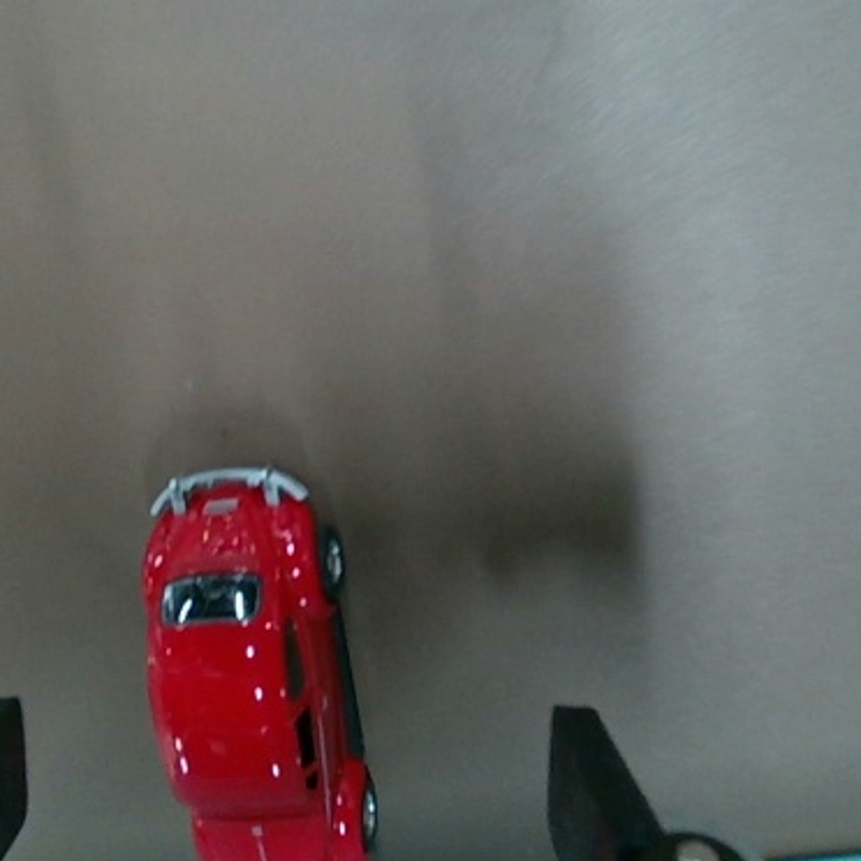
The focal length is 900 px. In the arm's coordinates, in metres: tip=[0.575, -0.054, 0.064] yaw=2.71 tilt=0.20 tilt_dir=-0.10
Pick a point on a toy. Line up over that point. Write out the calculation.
Toy: at (253, 709)
Where the gripper would land: (361, 586)
Gap right in the picture ≈ -0.017 m
Gap up in the picture ≈ -0.015 m
Picture right, in the arm's axes = (cos(yaw), sin(yaw)) = (cos(2.71), sin(2.71)) = (-0.908, 0.418)
Picture up, in the arm's axes = (-sin(yaw), cos(yaw)) = (-0.418, -0.908)
Move = gap right × picture right + gap up × picture up = -0.017 × (-0.908, 0.418) + (-0.015) × (-0.418, -0.908) = (0.022, 0.007) m
Goal = tip + move = (0.575, -0.054) + (0.022, 0.007) = (0.597, -0.047) m
Length of the move = √(0.022² + 0.007²) = 0.023 m
Already lined up (within 0.02 m)? 0.023 ≥ 0.02, so no
